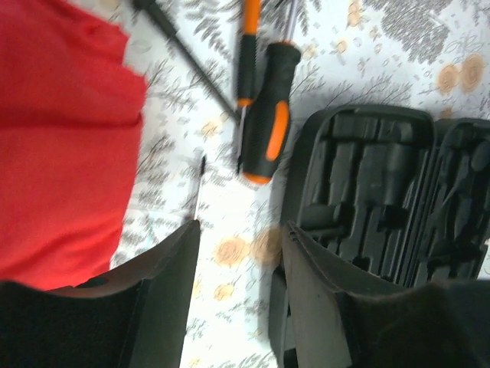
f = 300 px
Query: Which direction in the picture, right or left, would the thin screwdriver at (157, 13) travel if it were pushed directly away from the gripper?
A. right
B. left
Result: B
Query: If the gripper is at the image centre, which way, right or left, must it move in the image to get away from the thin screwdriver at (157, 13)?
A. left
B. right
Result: B
